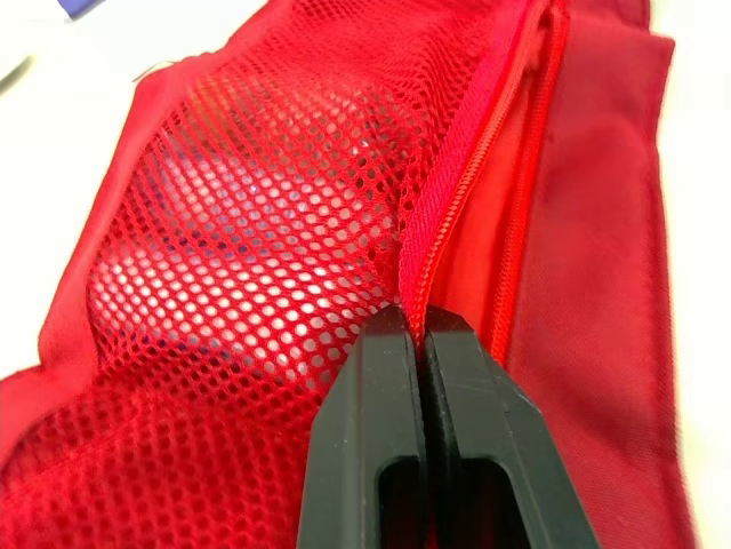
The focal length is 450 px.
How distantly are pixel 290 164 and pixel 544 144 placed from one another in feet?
0.234

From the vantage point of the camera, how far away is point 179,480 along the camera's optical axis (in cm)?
8.6

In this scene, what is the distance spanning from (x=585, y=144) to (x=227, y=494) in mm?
127

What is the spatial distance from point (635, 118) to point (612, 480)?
0.102 metres

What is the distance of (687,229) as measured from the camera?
11.0cm

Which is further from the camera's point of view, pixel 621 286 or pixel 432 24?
pixel 432 24

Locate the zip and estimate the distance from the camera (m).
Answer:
(456,195), 0.100 m

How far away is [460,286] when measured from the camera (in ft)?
0.352

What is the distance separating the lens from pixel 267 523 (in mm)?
81

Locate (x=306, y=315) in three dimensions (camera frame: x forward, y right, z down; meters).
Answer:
(0.098, -0.013, 0.008)

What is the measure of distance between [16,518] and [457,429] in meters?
0.084

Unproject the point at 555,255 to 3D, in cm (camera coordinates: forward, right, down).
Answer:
(10.9, 4.6, -0.5)

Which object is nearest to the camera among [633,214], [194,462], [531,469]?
[531,469]

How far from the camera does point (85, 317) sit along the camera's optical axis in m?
0.112

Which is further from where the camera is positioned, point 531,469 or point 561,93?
point 561,93

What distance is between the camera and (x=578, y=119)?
131 millimetres

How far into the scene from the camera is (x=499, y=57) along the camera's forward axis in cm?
12.0

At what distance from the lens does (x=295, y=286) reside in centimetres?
10.0
